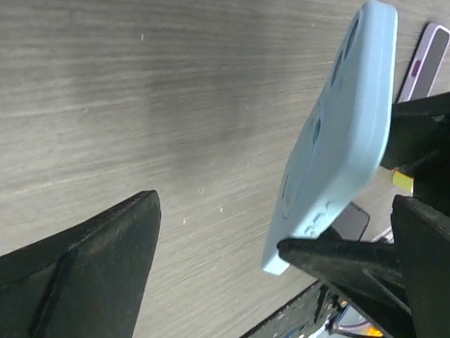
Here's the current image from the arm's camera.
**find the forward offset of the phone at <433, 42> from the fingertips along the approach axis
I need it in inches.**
Still 12.5 in.

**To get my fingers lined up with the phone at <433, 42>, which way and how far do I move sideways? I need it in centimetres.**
17.9 cm to the right or so.

